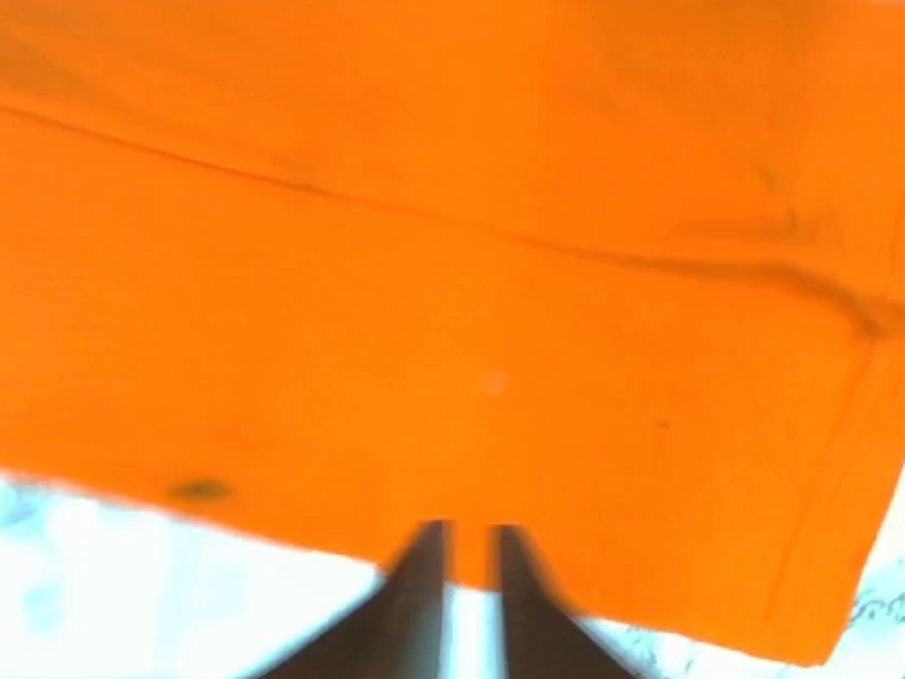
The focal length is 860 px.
Check the distance from my fingertips to the orange fabric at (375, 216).
Options: 75 mm | 122 mm
Answer: 122 mm
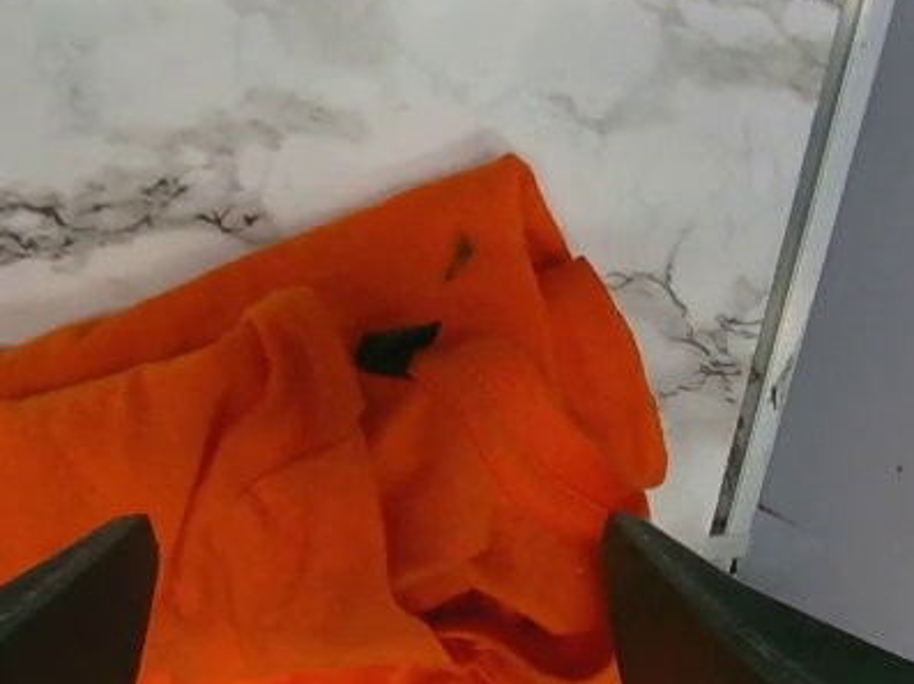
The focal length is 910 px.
Check the distance from my fingertips to the orange fabric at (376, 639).
Options: 39 mm | 69 mm
Answer: 69 mm
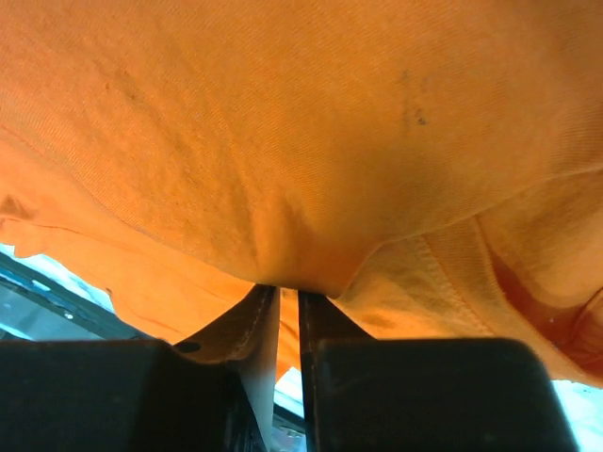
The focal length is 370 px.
Check the distance from my fingertips to the fabric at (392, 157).
Options: 31 mm | 50 mm | 81 mm | 19 mm
Answer: 81 mm
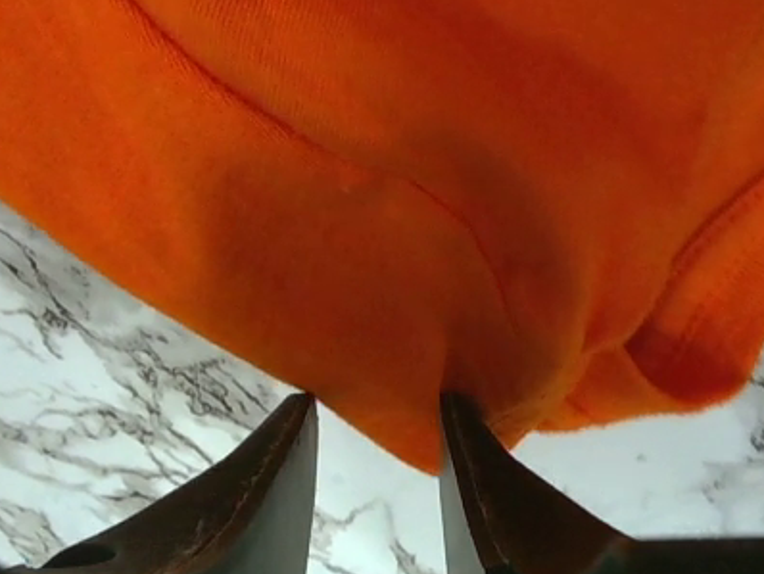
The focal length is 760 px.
Check the distance from my fingertips to the orange fabric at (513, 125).
Options: 62 mm | 254 mm | 126 mm
Answer: 62 mm
